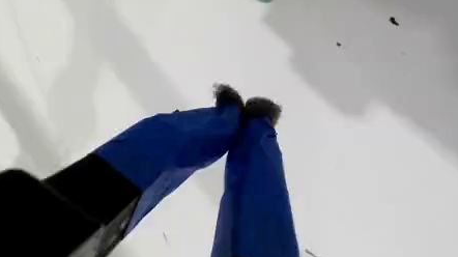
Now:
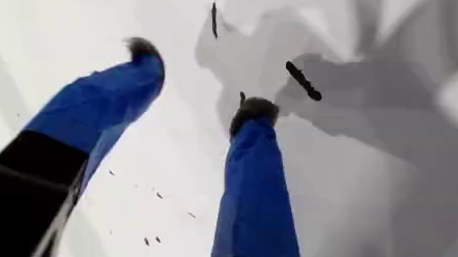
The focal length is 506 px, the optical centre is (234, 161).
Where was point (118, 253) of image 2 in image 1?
out of view
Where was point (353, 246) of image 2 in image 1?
out of view
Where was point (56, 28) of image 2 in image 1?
[352, 153]
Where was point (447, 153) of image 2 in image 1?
out of view
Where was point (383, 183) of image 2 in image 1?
out of view
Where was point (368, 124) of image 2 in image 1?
out of view
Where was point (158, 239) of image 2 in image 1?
out of view
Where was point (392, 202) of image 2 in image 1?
out of view
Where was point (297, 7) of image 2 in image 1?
out of view
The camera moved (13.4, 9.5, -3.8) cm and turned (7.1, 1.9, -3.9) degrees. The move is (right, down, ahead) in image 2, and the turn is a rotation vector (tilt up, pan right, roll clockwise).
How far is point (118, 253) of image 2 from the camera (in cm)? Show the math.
Same point in image 1: out of view, so can't triangulate
Depth by eye ≈ 27.6 cm
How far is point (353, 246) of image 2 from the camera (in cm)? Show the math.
Same point in image 1: out of view, so can't triangulate
Depth by eye ≈ 17.5 cm
